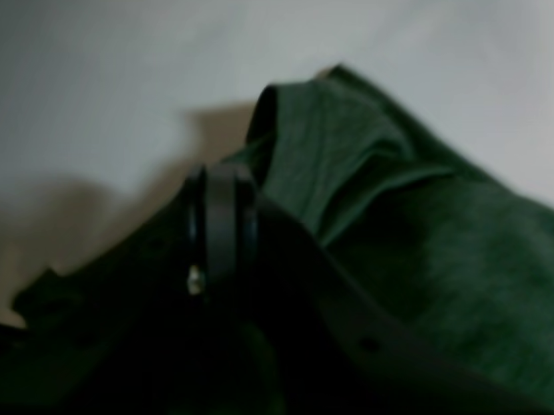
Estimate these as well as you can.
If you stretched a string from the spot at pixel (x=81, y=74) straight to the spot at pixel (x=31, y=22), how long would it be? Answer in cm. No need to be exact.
8 centimeters
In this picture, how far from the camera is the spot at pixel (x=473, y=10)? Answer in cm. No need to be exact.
20 centimeters
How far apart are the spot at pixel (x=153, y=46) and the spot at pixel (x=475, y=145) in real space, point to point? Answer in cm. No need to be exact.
20 centimeters
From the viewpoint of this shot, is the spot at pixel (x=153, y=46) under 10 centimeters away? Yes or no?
No
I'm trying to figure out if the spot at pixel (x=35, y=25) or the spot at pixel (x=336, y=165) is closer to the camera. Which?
The spot at pixel (x=336, y=165)
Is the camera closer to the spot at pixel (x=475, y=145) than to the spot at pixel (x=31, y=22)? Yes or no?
Yes
